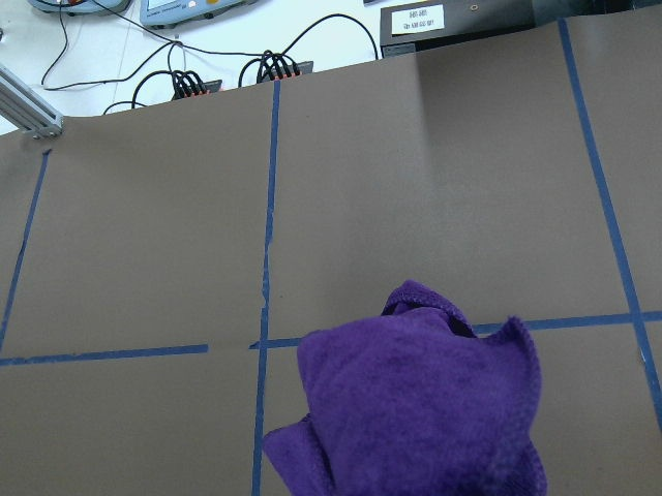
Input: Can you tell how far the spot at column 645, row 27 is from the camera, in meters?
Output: 0.597 meters
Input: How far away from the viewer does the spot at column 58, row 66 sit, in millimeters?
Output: 1021 millimeters
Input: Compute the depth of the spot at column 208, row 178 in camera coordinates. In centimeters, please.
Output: 68.1 centimeters
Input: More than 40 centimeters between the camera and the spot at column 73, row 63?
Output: yes
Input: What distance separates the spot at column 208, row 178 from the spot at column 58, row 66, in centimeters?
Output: 60.5 centimeters
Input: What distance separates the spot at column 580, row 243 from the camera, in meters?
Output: 0.519 meters
